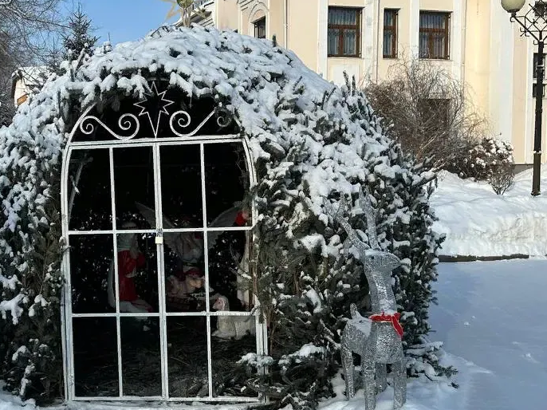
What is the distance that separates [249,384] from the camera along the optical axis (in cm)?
532

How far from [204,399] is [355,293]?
142 centimetres

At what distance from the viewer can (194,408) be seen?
17.7 ft

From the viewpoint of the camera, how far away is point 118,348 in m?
5.47

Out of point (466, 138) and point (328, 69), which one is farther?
point (328, 69)

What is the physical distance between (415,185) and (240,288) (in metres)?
1.75

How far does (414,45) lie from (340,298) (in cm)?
2869

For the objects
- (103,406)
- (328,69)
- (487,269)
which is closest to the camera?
(103,406)

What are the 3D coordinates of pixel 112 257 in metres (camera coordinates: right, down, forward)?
(-1.77, 0.57, 7.72)

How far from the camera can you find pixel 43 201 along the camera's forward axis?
5.11 m

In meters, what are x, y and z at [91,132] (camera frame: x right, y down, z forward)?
(-1.39, -0.56, 5.35)

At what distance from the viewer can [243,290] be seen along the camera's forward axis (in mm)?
6754

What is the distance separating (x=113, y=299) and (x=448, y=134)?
1991 cm

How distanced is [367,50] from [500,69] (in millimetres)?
6180

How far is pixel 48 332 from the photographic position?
5.20 meters

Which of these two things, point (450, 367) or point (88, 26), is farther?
point (88, 26)

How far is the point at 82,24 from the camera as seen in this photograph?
59.2ft

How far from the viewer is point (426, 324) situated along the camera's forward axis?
6.24 meters

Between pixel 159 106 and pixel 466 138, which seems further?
pixel 466 138

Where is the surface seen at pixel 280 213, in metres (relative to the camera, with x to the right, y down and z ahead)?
(0.04, 0.06, 5.21)

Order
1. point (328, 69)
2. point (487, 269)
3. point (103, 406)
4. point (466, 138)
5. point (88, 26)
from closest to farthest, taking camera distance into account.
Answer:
point (103, 406) < point (487, 269) < point (88, 26) < point (466, 138) < point (328, 69)

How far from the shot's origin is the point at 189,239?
25.0ft

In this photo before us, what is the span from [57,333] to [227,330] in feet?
6.95
